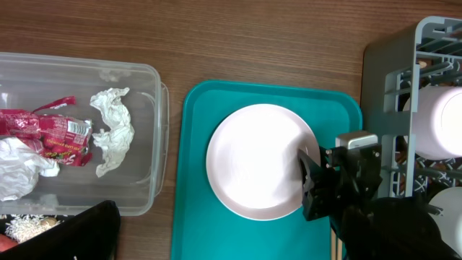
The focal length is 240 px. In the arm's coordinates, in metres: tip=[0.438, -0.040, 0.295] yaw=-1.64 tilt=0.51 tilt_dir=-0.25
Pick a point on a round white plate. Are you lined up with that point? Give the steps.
Round white plate: pixel (260, 136)
Where the gripper would land: (212, 159)
Error right in the image ≈ 0.081 m
Error up in the image ≈ 0.040 m
Image right, in the arm's axes = (cos(yaw), sin(yaw)) = (cos(-1.64), sin(-1.64)) = (-0.069, -0.998)
Image up, in the arm's axes = (-sin(yaw), cos(yaw)) = (0.998, -0.069)
Move = error right * image right + error up * image up = 0.081 * (-0.069, -0.998) + 0.040 * (0.998, -0.069) = (0.034, -0.084) m
Target = tip + move = (0.438, -0.040) + (0.034, -0.084) = (0.472, -0.124) m
Length of the move = sqrt(0.034^2 + (-0.084)^2) = 0.091 m
Lined up (within 0.02 m)? 0.091 >= 0.02, so no
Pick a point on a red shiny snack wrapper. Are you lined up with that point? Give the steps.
Red shiny snack wrapper: pixel (55, 134)
Where the gripper would land: (212, 159)
Error right in the image ≈ -0.236 m
Error up in the image ≈ 0.037 m
Image right, in the arm's axes = (cos(yaw), sin(yaw)) = (cos(-1.64), sin(-1.64)) = (-0.069, -0.998)
Image up, in the arm's axes = (-sin(yaw), cos(yaw)) = (0.998, -0.069)
Move = error right * image right + error up * image up = -0.236 * (-0.069, -0.998) + 0.037 * (0.998, -0.069) = (0.053, 0.233) m
Target = tip + move = (0.438, -0.040) + (0.053, 0.233) = (0.491, 0.193) m
Length of the move = sqrt(0.053^2 + 0.233^2) = 0.239 m
Lined up (within 0.02 m)? 0.239 >= 0.02, so no
